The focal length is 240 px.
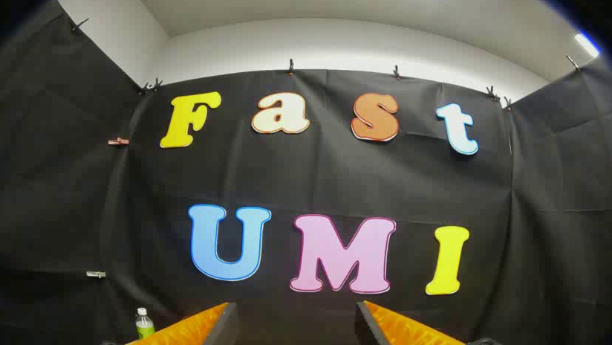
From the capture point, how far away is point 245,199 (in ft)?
2.726

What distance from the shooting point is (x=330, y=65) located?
1017mm

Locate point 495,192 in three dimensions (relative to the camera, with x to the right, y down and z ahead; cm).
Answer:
(76.3, 5.8, 76.5)

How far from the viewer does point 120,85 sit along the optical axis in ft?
2.839

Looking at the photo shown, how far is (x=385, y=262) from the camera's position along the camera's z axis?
0.733 metres

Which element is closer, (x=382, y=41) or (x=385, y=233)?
(x=385, y=233)

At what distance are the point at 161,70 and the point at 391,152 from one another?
134.1cm

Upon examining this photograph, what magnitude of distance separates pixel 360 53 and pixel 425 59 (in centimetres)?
33.8

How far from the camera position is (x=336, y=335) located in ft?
2.188

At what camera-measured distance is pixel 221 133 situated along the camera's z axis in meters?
0.915

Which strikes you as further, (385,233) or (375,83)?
(375,83)

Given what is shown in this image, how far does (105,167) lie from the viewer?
2.757 feet

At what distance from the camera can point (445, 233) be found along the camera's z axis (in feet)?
2.440

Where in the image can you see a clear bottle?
[144, 323]

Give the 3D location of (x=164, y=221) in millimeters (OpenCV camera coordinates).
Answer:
(-567, 207, 838)

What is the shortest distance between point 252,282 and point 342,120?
745mm

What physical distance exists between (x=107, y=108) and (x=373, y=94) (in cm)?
117.2
